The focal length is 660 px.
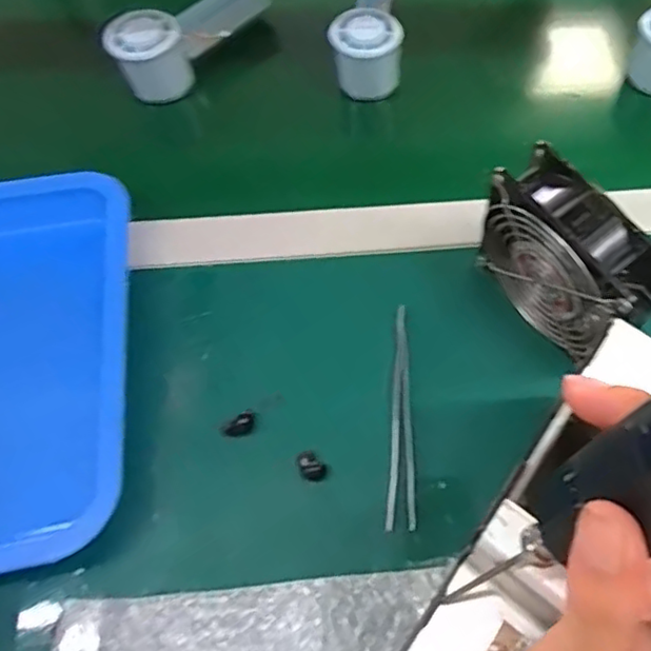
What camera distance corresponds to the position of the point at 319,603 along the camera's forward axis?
40.2 cm

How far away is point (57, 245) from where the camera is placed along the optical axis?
531 millimetres

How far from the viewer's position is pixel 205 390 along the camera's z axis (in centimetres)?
46.0

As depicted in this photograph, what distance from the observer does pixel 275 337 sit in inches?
18.62

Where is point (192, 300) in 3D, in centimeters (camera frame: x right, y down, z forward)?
(-9.1, -2.1, 49.4)

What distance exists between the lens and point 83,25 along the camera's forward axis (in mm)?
664

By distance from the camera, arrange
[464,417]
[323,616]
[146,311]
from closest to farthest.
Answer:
1. [323,616]
2. [464,417]
3. [146,311]

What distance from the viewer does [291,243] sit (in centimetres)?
50.2

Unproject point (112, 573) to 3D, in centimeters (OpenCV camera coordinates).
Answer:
(-12.0, 14.2, 44.2)

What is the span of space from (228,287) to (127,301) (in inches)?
2.67

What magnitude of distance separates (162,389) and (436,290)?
194 mm

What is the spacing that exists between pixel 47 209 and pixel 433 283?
0.290m

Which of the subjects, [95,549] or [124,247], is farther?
[124,247]

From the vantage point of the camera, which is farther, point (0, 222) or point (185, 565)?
point (0, 222)

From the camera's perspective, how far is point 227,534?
46.0 centimetres

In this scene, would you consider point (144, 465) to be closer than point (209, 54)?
Yes

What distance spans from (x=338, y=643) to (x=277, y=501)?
9.9cm

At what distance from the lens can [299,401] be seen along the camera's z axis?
0.460 metres

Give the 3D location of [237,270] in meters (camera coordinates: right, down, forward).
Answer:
(-0.062, -0.044, 0.505)

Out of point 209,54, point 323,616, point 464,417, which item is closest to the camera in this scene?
point 323,616

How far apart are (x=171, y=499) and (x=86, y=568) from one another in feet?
0.179

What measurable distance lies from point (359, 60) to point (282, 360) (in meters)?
0.257

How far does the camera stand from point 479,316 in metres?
0.462
